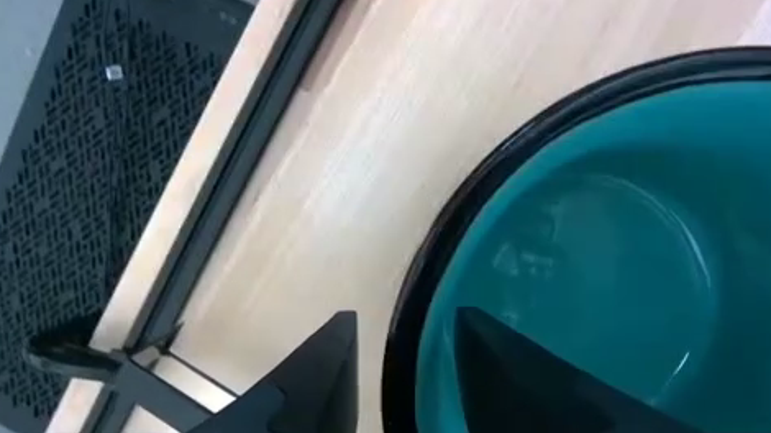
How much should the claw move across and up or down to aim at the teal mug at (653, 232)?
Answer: Approximately 3 in right and 0 in up.
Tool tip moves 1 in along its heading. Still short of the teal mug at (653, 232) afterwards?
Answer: Yep
